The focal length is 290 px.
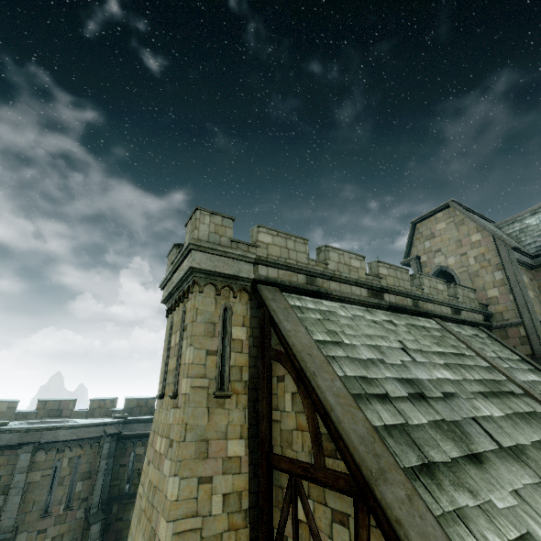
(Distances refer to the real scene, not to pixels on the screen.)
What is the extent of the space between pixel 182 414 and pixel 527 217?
2421cm

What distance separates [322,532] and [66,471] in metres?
17.6

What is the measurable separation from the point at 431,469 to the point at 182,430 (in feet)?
17.7

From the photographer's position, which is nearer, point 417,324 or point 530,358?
point 417,324

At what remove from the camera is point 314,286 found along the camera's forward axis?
34.6ft

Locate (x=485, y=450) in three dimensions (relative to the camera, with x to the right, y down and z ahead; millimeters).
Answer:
(4892, 4110, 6529)

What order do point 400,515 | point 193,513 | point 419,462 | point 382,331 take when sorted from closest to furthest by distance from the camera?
point 400,515, point 419,462, point 193,513, point 382,331

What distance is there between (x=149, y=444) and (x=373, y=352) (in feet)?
24.9

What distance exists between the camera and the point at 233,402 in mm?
7917

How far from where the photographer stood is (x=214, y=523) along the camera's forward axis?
6600mm

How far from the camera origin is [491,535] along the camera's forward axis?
4642 mm

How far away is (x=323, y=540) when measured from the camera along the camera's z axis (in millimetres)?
5456

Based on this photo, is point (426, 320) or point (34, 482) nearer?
point (426, 320)

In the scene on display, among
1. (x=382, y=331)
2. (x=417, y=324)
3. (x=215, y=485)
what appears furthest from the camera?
(x=417, y=324)

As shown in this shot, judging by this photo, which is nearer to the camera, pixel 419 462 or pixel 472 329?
pixel 419 462

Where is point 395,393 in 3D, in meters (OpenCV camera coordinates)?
(3.10, 3.06, 7.16)

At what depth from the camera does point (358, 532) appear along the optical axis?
478 centimetres

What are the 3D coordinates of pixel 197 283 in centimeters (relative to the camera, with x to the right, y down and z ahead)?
(-211, 40, 855)

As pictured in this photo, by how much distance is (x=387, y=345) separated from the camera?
31.0ft

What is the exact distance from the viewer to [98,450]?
18072 millimetres

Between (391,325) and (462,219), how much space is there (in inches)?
491

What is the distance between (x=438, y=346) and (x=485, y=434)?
4.35m

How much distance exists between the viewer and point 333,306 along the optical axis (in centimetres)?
1057
